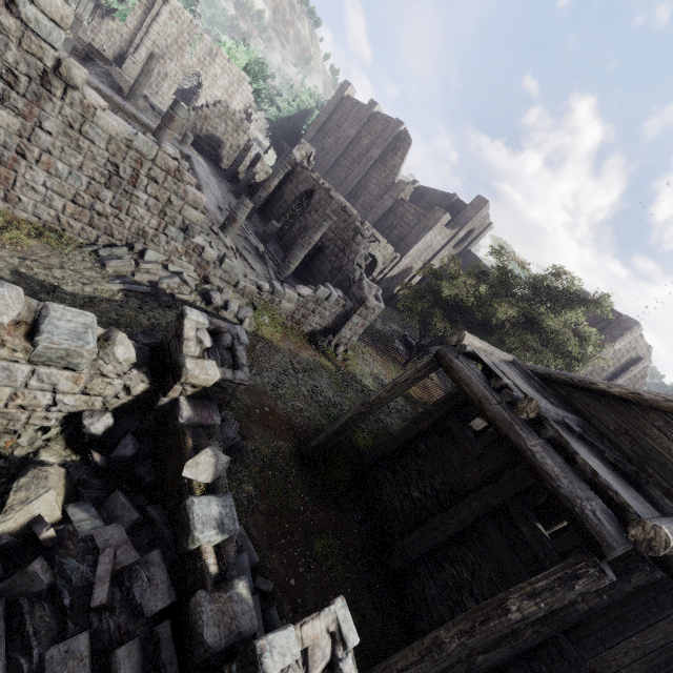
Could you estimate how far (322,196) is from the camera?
824 inches

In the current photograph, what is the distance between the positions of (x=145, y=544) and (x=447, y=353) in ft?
21.5

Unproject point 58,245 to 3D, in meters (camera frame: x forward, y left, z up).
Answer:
(8.80, 7.28, 2.38)

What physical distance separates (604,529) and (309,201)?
21.6 metres

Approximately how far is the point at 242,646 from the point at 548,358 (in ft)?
66.9

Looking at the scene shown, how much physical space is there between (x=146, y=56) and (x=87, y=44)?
237 inches

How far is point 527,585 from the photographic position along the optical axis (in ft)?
16.5

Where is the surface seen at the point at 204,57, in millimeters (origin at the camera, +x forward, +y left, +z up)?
(29859, 11710, 24774)

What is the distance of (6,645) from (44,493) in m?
1.54

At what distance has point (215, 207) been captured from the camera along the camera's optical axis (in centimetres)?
1644

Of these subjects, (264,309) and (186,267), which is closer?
(186,267)

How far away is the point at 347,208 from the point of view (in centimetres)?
1909

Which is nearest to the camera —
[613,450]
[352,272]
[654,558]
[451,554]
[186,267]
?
[654,558]

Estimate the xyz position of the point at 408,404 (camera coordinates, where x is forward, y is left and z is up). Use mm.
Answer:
(18156, -3887, -3660)

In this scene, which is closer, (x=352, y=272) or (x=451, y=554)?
(x=451, y=554)

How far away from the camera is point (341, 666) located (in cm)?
372

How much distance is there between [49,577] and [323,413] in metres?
8.26

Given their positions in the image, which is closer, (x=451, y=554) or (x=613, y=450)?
(x=613, y=450)

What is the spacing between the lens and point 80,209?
9.01 metres

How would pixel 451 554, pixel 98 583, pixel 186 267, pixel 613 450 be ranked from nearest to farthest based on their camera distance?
pixel 98 583, pixel 613 450, pixel 451 554, pixel 186 267

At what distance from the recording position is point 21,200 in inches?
330

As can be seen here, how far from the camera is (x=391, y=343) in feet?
82.9

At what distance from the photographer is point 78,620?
3805mm
